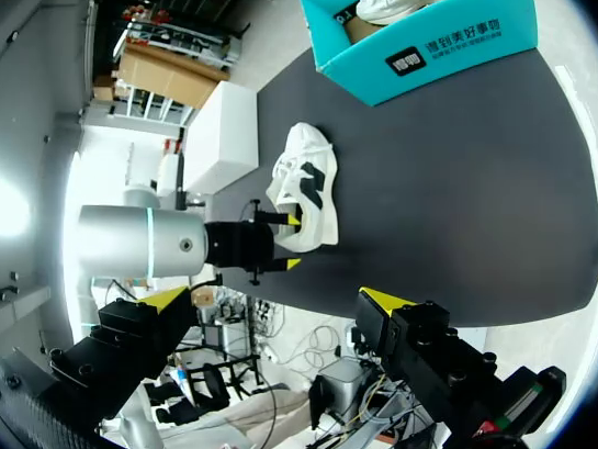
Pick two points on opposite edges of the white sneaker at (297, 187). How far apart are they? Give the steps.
Actual size: about 13.4 cm
Opposite edges: (268, 188), (331, 187)
Apparent size = sqrt((331 - 268)^2 + (188 - 187)^2) = 63 px
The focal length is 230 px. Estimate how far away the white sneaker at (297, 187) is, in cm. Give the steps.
Depth = focal length * actual size / apparent size = 230 * 13.4 / 63 = 48.9 cm
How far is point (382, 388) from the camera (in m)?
0.821
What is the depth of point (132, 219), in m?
0.251
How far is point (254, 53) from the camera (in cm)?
254.8
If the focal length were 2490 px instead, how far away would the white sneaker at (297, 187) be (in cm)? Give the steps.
Depth = focal length * actual size / apparent size = 2490 * 13.4 / 63 = 529.6 cm
